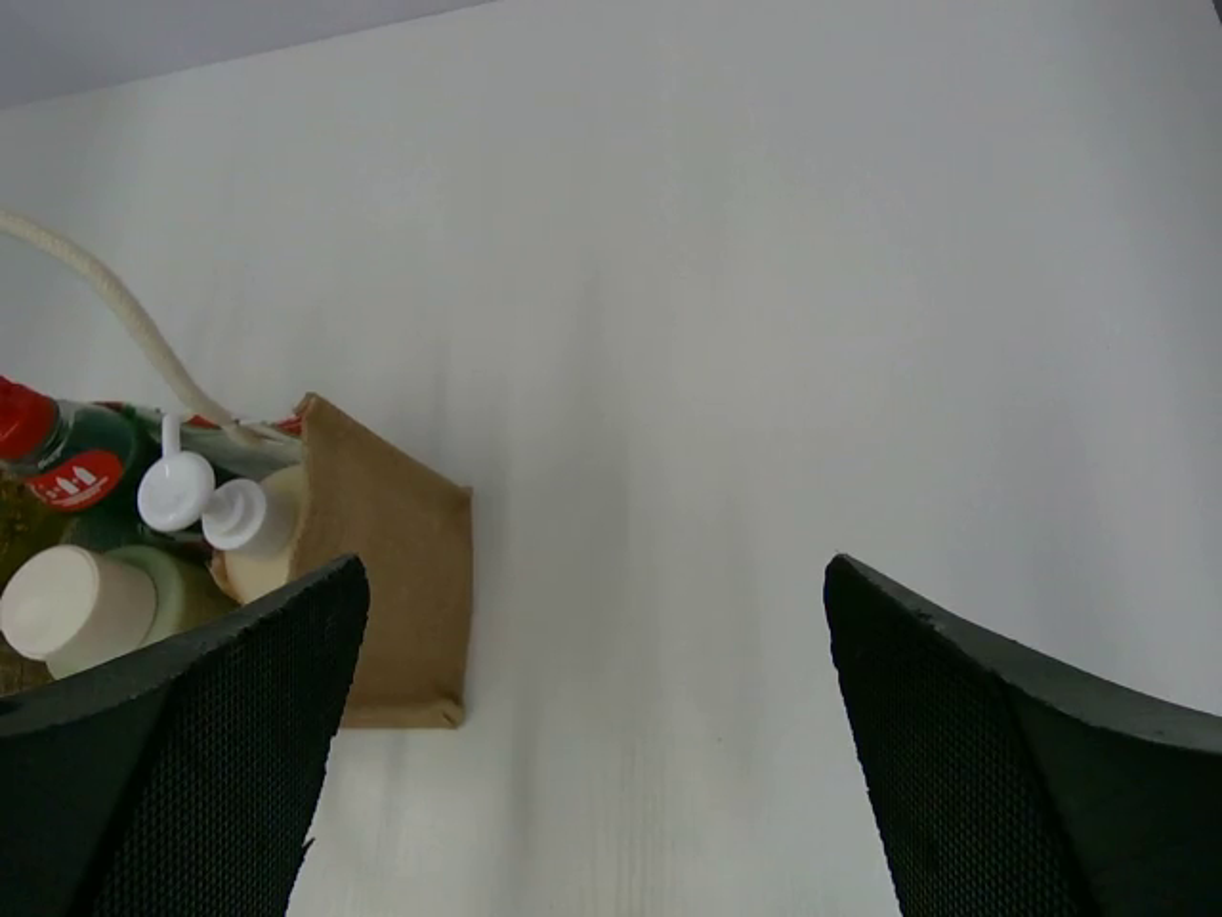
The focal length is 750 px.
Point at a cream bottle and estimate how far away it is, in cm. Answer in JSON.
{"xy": [252, 516], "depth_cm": 30.0}
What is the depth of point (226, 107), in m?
0.638
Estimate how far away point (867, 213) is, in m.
0.459
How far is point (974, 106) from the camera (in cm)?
46.8
